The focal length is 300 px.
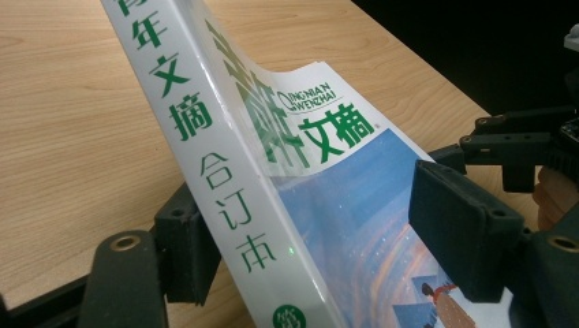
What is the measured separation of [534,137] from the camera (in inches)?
7.10

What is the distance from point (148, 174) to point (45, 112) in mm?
64

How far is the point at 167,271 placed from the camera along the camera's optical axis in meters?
0.064

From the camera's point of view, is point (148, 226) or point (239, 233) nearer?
point (239, 233)

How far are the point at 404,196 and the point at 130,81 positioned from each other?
188 mm

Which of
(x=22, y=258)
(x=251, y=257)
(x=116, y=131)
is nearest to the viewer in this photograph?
(x=251, y=257)

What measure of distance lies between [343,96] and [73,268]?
0.181 m

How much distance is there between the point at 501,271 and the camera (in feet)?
0.214

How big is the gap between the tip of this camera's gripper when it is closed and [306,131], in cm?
7.3

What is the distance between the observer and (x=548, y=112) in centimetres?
18.5

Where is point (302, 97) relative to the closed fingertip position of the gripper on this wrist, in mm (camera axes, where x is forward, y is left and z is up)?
(85, 2, 50)

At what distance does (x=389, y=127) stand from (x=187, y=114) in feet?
0.568

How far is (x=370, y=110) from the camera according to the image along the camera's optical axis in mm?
213

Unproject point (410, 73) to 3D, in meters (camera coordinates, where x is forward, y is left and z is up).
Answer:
(0.345, -0.142, 0.106)

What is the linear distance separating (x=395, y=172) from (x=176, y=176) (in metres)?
0.131

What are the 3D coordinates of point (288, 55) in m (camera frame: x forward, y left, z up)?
(0.276, 0.000, 0.101)

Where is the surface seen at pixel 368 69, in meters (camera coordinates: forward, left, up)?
(0.314, -0.084, 0.100)

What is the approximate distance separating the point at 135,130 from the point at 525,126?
24.4 cm

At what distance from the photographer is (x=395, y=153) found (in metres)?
0.196

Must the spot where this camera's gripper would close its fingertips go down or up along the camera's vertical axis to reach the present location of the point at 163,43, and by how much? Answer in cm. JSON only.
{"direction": "up", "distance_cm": 3.3}

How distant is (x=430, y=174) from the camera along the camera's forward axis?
0.291 ft

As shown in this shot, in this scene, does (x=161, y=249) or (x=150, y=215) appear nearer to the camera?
(x=161, y=249)

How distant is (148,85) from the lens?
0.065 meters

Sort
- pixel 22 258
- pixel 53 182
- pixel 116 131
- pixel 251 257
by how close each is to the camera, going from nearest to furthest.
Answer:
pixel 251 257
pixel 22 258
pixel 53 182
pixel 116 131

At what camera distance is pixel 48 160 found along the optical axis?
14.2 centimetres

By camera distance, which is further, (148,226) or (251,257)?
(148,226)

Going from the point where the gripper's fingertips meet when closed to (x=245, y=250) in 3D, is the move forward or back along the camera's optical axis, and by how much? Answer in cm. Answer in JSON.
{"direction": "back", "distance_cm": 5.1}
